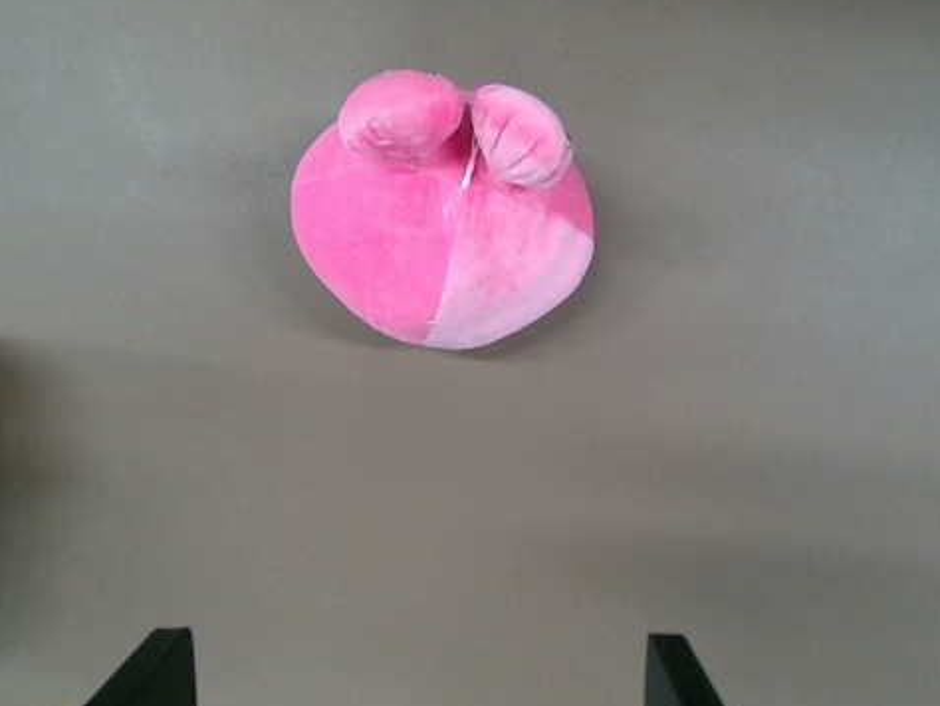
Could a parallel gripper set to 0.24 m close around the toy at (441, 201)? True or false? True.
Does the round ear at (401, 114) measure wider than 0.03 m across? True or false? True.
